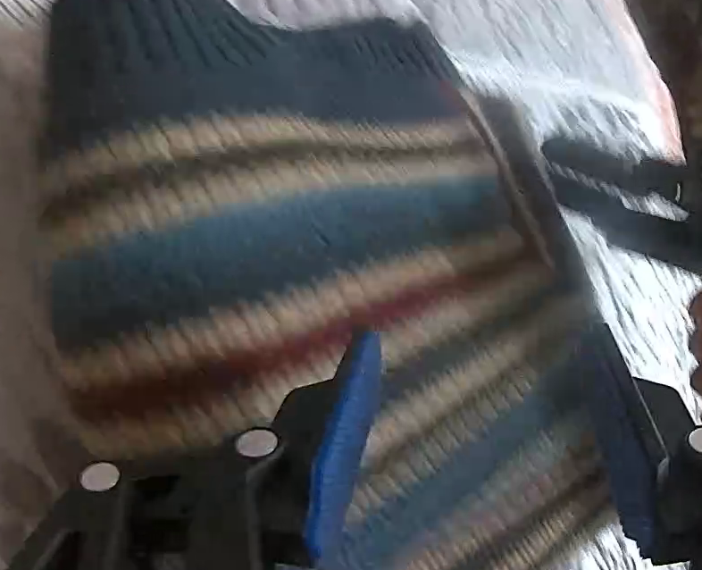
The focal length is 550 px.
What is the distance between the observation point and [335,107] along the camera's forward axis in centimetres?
20.4

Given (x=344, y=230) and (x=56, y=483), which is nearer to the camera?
(x=56, y=483)

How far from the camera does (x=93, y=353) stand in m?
0.14

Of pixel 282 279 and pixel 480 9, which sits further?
pixel 480 9

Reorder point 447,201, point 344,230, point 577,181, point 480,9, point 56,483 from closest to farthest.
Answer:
point 56,483 → point 344,230 → point 447,201 → point 577,181 → point 480,9

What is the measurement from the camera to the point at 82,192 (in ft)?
0.47

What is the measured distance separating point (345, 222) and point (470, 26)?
0.638 ft

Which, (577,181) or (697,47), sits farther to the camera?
(697,47)

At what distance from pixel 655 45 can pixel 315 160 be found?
7.637 feet

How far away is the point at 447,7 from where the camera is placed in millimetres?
300

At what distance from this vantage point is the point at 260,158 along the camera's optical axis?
17.8cm

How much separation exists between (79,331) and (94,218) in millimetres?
32

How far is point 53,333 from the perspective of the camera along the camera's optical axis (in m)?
0.15

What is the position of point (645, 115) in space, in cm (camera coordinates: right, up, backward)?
(27.9, 15.9, -45.2)

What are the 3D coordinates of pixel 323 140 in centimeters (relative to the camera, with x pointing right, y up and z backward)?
(-1.1, 5.2, -19.5)

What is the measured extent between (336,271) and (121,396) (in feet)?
0.27

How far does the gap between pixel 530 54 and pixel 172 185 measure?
0.29 metres

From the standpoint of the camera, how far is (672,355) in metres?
0.38

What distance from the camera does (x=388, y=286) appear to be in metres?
0.20

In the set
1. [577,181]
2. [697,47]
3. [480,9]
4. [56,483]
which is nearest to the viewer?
[56,483]

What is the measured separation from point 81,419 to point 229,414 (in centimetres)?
4.6

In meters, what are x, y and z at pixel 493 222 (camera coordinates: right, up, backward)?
(0.064, 0.028, -0.239)

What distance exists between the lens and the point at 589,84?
39.3 centimetres
